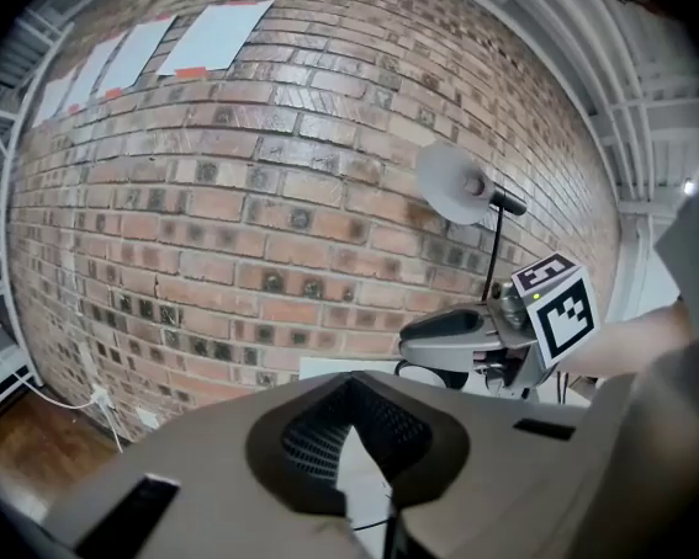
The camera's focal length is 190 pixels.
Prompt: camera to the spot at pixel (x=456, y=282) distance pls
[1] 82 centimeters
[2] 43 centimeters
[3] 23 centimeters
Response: 2

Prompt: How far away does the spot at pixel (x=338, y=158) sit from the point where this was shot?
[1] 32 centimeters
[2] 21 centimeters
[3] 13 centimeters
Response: 1

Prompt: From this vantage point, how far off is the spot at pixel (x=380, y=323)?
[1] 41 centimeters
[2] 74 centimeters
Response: 1

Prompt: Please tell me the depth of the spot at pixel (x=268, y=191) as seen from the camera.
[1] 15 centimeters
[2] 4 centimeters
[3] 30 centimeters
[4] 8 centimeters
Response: 3

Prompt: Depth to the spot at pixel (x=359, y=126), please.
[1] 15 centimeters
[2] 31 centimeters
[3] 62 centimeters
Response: 2

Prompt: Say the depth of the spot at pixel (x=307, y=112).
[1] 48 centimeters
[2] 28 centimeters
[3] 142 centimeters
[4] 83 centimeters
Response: 2

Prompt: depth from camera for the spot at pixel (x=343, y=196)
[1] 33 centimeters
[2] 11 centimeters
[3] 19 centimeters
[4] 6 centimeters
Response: 1

